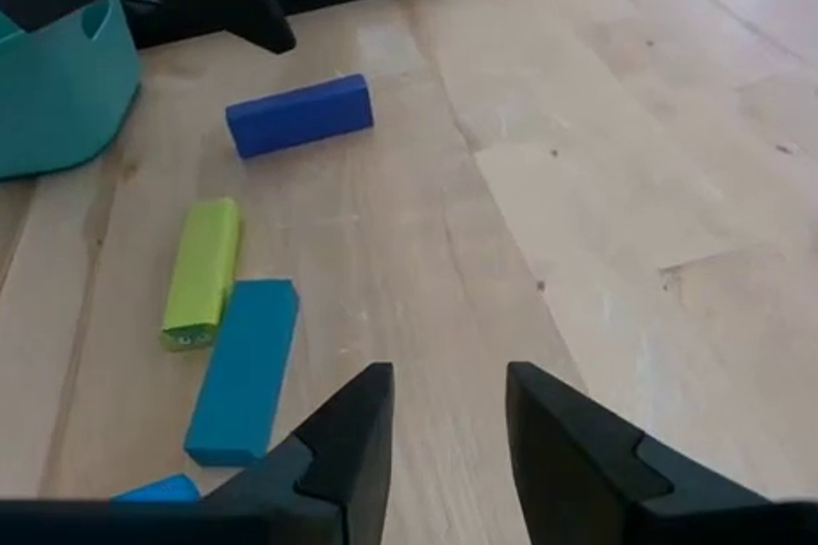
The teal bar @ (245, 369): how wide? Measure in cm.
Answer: About 2.8 cm
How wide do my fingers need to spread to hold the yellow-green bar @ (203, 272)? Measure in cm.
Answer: About 2.6 cm
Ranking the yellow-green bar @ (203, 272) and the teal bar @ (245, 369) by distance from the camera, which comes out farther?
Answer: The yellow-green bar
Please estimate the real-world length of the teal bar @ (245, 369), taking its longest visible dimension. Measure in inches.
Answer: About 2.9 in
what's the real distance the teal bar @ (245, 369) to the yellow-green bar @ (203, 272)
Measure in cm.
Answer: About 5.7 cm
